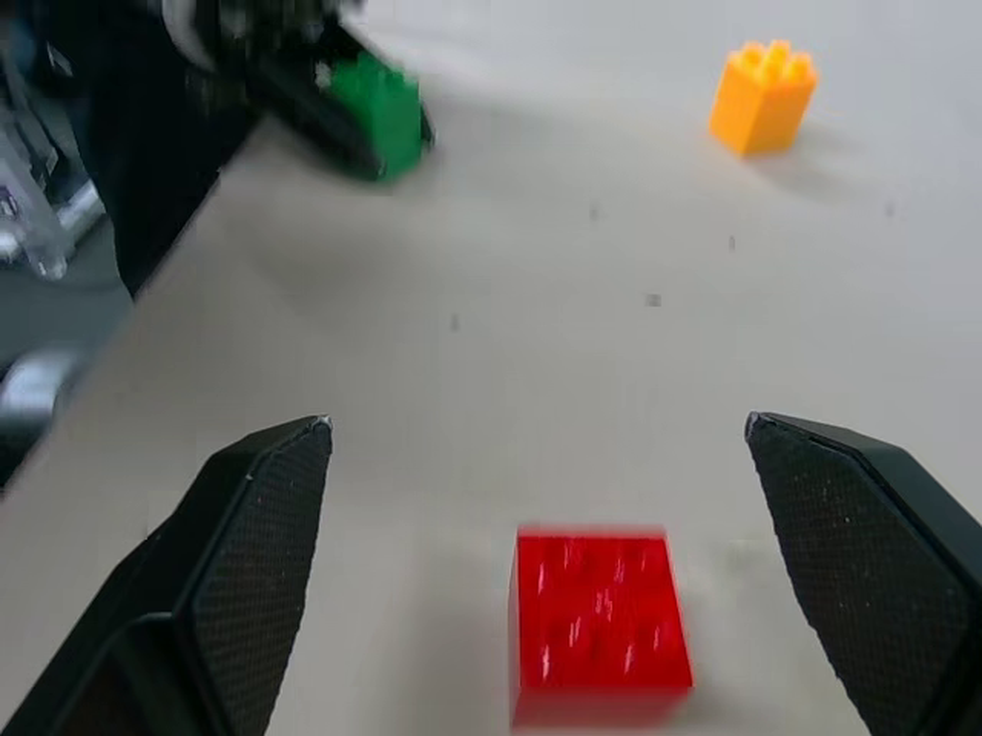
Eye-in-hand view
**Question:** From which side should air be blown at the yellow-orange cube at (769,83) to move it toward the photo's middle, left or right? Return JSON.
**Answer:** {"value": "right"}

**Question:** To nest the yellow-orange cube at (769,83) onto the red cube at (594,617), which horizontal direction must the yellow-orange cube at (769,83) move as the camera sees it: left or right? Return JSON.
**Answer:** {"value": "left"}

